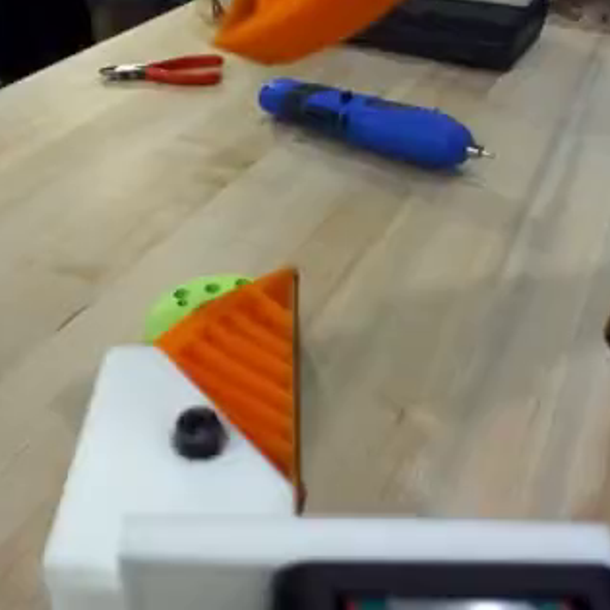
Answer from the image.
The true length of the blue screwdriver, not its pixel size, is 21.7 cm.
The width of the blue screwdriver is 4.4 cm.
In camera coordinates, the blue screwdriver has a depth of 58.1 cm.
